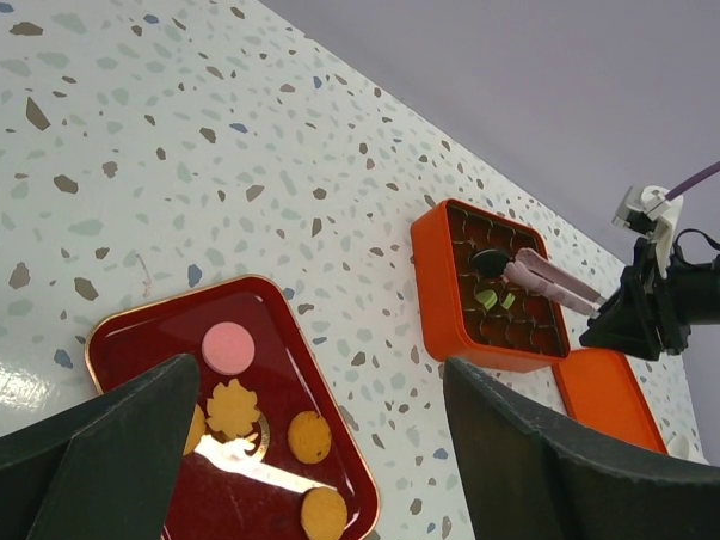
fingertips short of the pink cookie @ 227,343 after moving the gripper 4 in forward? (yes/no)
yes
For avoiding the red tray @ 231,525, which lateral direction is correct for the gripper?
right
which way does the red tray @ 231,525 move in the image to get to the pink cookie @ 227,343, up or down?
up
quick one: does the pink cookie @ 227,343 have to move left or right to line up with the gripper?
right
